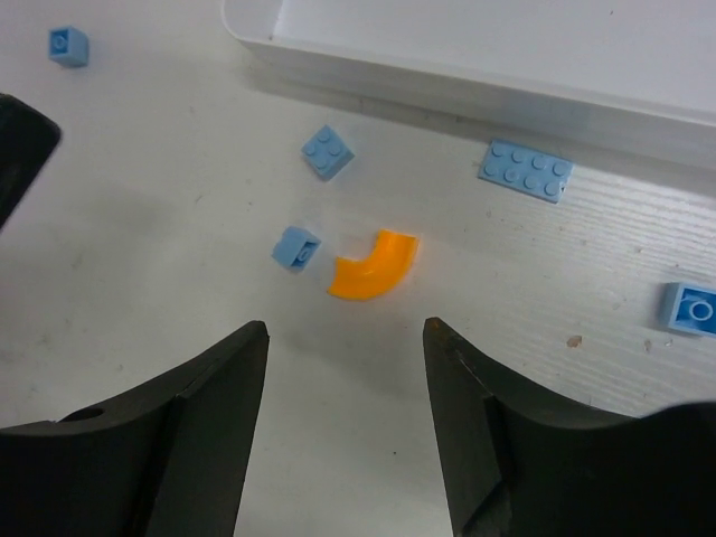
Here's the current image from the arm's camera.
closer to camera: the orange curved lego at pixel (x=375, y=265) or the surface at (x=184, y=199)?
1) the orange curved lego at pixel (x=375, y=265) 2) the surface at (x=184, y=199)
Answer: 1
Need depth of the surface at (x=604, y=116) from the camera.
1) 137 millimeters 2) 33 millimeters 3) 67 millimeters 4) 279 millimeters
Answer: 1
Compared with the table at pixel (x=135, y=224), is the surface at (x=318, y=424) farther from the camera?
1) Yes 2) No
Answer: 2
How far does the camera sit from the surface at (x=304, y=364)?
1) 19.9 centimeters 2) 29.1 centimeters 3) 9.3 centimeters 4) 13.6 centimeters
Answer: 1
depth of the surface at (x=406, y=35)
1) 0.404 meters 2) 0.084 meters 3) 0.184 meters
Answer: 3
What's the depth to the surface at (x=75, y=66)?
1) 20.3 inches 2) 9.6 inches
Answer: 2
